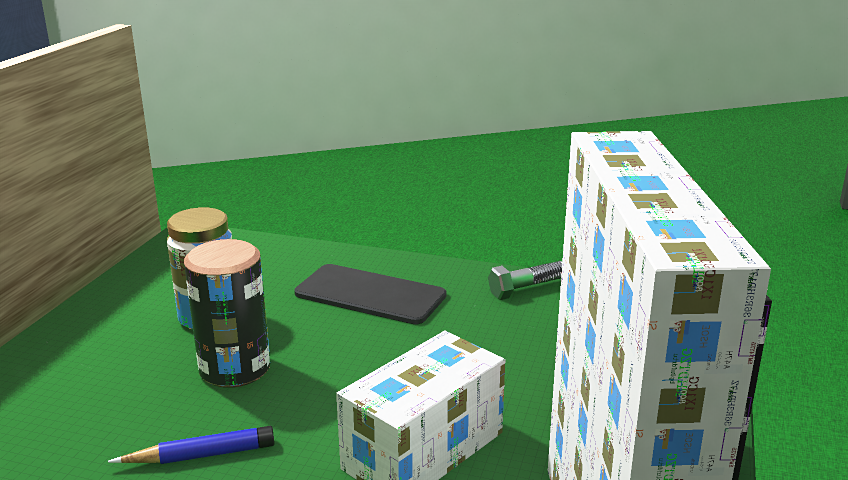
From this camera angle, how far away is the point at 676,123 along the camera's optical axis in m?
3.571

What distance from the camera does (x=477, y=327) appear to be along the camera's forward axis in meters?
0.891

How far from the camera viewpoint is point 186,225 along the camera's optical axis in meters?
0.844

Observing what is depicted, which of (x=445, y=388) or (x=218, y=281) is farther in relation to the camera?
(x=218, y=281)

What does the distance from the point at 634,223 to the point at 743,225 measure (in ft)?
7.806

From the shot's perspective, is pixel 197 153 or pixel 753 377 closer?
pixel 753 377

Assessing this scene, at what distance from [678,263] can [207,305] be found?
18.54 inches

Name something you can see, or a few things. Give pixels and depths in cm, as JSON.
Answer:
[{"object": "phone", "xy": [371, 293], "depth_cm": 93.9}, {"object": "can", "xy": [228, 312], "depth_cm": 75.9}]

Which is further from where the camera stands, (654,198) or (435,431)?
(435,431)

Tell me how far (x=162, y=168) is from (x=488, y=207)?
1.195m

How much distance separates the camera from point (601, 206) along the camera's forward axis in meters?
0.494

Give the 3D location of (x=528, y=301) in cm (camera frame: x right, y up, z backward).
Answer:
(11.2, -6.6, -93.9)

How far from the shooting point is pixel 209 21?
2977 mm

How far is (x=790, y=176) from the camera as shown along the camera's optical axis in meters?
3.026

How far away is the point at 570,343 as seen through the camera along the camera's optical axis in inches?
23.25

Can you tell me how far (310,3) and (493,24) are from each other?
2.285ft

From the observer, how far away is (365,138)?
130.64 inches

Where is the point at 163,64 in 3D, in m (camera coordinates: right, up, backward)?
(-0.890, 0.599, -2.990)
